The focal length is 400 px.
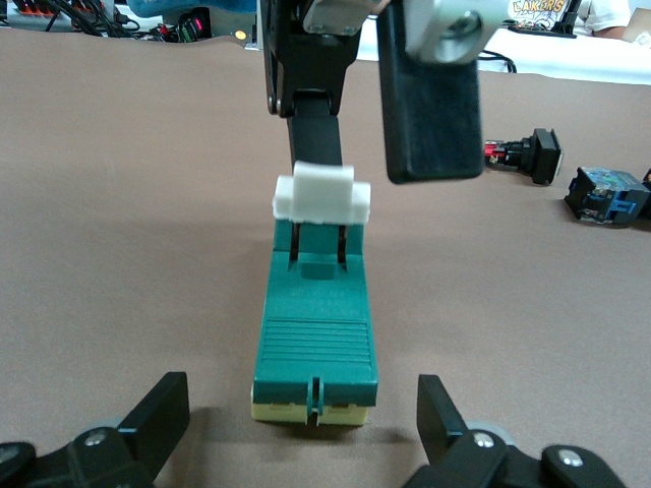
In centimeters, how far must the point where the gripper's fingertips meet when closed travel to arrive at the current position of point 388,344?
4.6

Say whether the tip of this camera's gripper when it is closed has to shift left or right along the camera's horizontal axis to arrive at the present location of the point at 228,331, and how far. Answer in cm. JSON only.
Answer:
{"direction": "left", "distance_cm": 3.6}

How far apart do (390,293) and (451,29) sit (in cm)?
14.0

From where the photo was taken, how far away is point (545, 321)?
0.21 m

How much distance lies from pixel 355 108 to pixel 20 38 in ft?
1.64

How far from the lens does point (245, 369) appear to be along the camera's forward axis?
0.546 ft

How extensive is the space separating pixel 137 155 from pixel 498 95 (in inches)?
19.12

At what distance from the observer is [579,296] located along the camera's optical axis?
225 millimetres

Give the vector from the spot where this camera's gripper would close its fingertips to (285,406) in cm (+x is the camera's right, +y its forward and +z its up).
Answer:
(-0.5, -2.4, 0.6)

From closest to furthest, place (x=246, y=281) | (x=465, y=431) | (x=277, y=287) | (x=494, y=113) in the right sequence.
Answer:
(x=465, y=431), (x=277, y=287), (x=246, y=281), (x=494, y=113)

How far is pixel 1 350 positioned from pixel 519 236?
0.29 m

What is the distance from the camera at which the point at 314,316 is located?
155mm

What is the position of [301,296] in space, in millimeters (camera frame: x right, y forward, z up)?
(-11, 162, -20)

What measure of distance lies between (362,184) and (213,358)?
10.1 centimetres

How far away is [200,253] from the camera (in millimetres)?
223

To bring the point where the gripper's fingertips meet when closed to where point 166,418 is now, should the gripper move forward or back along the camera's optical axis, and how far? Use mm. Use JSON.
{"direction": "back", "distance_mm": 32}

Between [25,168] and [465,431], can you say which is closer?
[465,431]

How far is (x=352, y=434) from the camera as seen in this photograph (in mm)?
148

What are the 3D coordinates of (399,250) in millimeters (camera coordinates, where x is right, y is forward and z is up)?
(44, 244, -1)

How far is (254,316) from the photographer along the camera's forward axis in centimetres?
19.0

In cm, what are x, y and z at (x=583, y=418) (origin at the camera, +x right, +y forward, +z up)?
(10.6, 16.2, -7.1)

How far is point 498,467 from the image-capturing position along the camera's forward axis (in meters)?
0.10

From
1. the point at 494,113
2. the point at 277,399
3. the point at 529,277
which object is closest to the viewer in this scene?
the point at 277,399

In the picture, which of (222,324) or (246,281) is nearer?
(222,324)

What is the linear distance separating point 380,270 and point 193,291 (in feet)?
0.34

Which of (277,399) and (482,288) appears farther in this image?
(482,288)

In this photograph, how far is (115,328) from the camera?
17.7 cm
